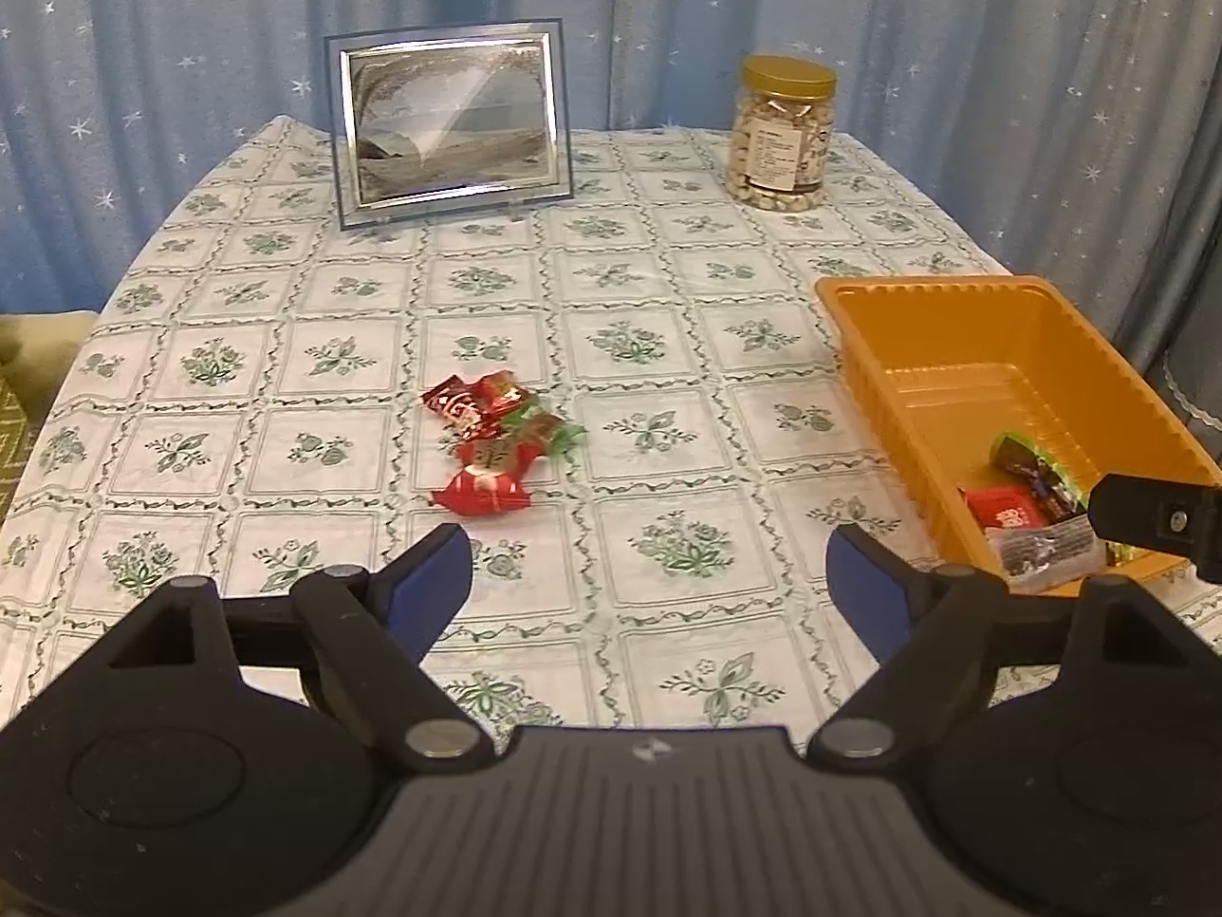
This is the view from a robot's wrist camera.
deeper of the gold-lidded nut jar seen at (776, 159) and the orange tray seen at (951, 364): the gold-lidded nut jar
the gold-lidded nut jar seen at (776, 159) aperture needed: 94 mm
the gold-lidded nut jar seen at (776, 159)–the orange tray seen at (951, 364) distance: 269 mm
